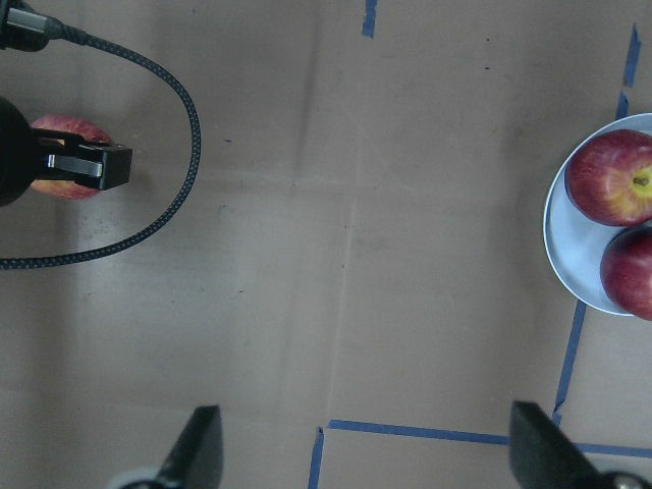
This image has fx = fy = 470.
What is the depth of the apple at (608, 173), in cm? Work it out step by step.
Actual size ~ 7.4 cm
Edge pixels: (608, 132), (608, 224)
Size in pixels = 224 - 132 = 92 px
Depth = focal length * actual size / size in pixels = 470 * 7.4 / 92 = 37.8 cm
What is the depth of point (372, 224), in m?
0.444
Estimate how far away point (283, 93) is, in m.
0.424
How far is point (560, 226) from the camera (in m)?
0.435
